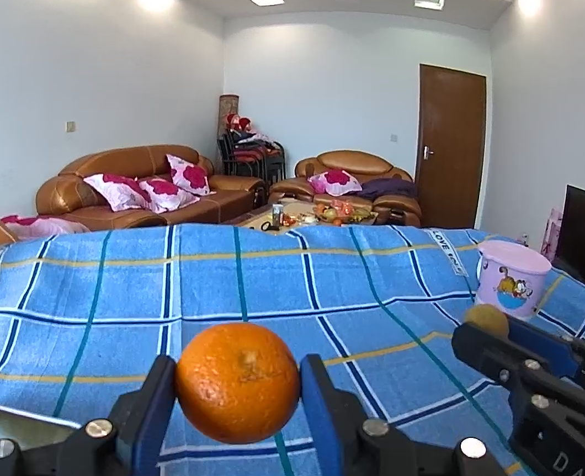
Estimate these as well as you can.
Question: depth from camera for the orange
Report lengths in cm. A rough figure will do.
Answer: 10 cm

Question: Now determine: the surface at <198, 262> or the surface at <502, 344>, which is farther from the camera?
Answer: the surface at <198, 262>

